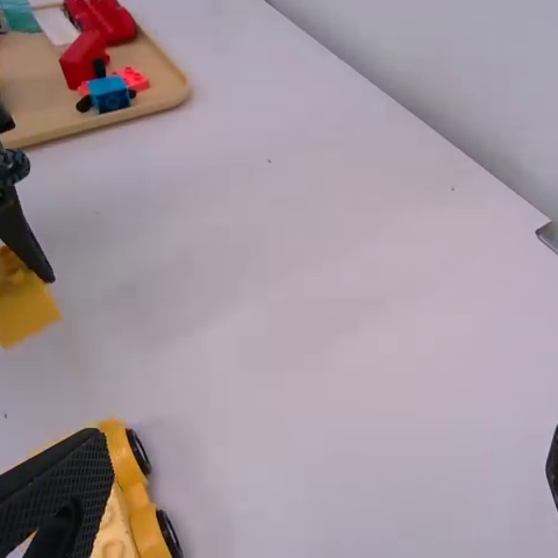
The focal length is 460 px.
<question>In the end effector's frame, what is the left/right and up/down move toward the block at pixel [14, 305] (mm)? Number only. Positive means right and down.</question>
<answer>(-159, 37)</answer>
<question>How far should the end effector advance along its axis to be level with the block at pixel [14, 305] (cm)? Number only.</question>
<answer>13.1</answer>
